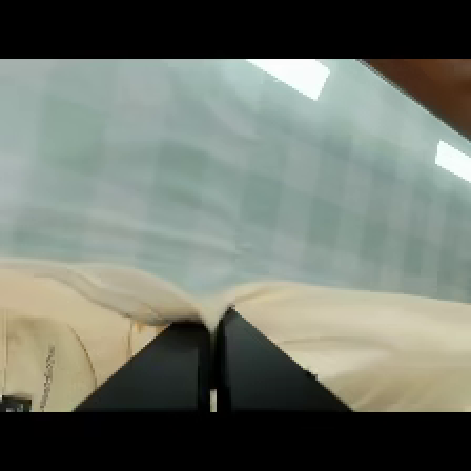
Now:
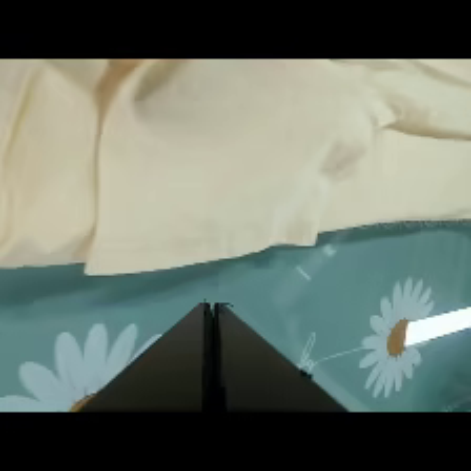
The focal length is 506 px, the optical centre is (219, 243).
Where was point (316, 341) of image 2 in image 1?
out of view
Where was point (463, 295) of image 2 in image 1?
out of view
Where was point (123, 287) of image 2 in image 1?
out of view
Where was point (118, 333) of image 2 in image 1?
out of view
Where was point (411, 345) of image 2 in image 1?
out of view
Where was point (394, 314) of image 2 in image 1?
out of view
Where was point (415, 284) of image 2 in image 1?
out of view
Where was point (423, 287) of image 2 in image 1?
out of view
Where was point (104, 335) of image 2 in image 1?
out of view
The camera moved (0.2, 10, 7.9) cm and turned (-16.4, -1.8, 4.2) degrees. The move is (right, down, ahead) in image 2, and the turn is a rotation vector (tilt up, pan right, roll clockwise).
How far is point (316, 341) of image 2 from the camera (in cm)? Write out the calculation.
Match in image 1: out of view, so can't triangulate
Estimated depth ≈ 40.8 cm
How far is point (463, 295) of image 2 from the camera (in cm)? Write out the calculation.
Match in image 1: out of view, so can't triangulate
Estimated depth ≈ 55.5 cm
